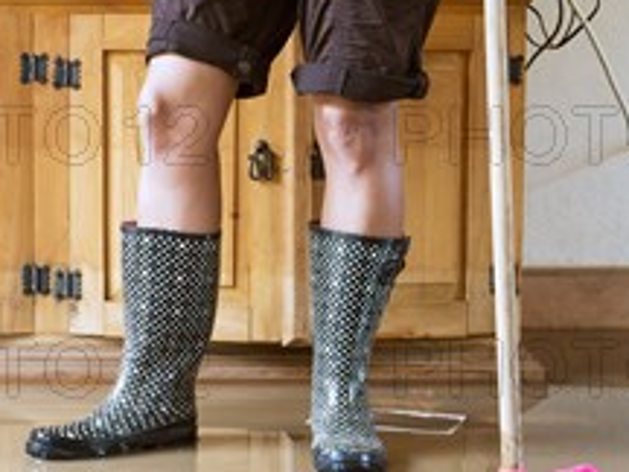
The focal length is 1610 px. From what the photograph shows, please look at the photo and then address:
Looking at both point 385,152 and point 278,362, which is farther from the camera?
point 278,362

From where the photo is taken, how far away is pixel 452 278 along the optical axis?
2.50 meters

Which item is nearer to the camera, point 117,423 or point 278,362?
point 117,423

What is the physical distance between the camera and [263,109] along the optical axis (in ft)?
7.99

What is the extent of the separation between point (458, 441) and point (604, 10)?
4.09 feet

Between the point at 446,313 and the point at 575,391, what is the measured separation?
0.72ft

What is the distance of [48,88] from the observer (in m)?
2.43

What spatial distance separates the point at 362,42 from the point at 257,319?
73 centimetres

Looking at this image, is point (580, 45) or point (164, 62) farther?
point (580, 45)

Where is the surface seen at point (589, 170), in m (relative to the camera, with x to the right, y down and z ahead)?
(0.51, -0.12, 3.12)

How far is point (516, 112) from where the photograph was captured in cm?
251

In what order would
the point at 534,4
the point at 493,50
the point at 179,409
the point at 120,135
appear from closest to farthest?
the point at 493,50 → the point at 179,409 → the point at 120,135 → the point at 534,4

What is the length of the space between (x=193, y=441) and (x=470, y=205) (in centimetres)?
68

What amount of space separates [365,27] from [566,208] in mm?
1373

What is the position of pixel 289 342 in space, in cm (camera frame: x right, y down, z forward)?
(-4, 16, 246)

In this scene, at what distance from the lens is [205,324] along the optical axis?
77.9 inches

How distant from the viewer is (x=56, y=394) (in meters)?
2.37

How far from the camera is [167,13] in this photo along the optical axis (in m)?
1.90

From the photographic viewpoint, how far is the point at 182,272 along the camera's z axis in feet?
6.36

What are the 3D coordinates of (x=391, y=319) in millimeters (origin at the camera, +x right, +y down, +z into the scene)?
(115, 126, 2476)

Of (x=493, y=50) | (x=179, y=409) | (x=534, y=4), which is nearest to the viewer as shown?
(x=493, y=50)

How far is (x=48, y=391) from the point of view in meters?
2.39

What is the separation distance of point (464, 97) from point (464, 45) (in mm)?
79
